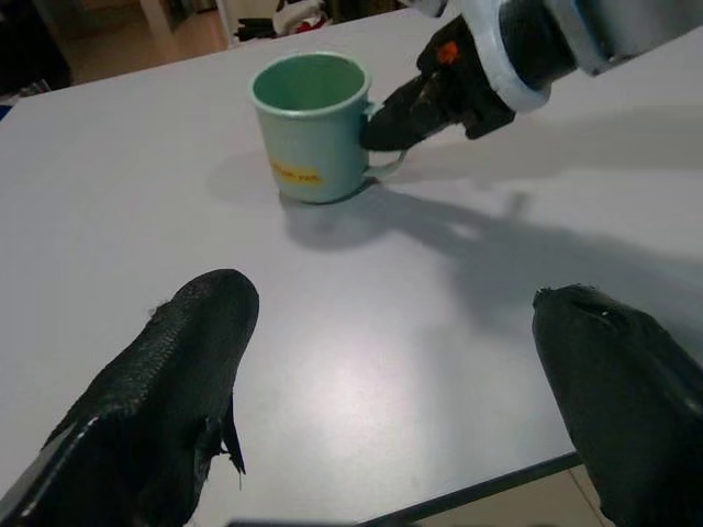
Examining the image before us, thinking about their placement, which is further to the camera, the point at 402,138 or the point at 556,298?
the point at 402,138

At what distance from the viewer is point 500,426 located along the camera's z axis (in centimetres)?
21.7

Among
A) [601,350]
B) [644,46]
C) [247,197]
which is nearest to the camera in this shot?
[601,350]

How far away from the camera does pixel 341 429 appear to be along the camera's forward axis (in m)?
0.222

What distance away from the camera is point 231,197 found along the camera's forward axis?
1.150 feet

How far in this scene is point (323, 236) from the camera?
311 millimetres

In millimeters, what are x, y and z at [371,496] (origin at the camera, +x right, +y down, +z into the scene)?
(7, 105, 200)

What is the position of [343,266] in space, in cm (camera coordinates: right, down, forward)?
(-0.8, 0.2, 29.3)

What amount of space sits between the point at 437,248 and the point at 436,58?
0.121m

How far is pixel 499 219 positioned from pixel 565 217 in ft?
0.146

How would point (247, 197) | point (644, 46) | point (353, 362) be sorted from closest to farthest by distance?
point (644, 46)
point (353, 362)
point (247, 197)

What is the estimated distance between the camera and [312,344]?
0.258m

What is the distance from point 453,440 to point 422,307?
0.262 ft

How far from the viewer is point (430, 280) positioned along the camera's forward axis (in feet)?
0.921

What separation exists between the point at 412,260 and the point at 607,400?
219 millimetres

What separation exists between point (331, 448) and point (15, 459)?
0.520 feet

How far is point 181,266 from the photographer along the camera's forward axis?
0.303m

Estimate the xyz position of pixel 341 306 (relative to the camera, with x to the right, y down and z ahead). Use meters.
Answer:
(-0.009, 0.027, 0.273)

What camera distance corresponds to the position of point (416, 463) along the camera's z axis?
0.684 ft

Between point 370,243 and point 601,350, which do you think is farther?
point 370,243

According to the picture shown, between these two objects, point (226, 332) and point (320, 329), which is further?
point (320, 329)

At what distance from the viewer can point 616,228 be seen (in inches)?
11.63

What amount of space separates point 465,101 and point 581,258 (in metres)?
0.129
